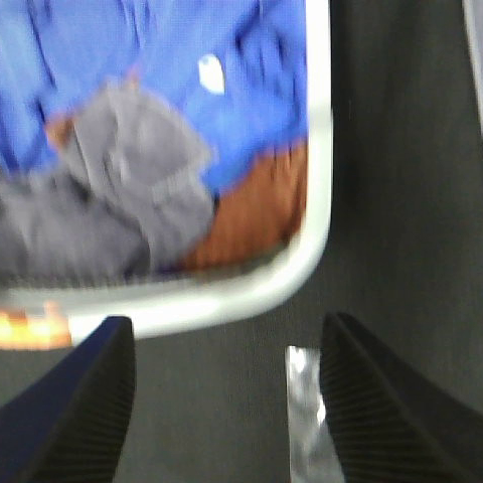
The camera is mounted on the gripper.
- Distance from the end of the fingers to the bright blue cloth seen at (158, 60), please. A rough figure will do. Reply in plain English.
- Distance from the fingertips to the bright blue cloth seen at (158, 60): 0.26 m.
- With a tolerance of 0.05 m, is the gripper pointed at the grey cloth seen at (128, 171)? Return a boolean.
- false
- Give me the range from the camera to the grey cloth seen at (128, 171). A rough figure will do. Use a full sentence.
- The grey cloth seen at (128, 171) appears at a camera distance of 0.33 m.
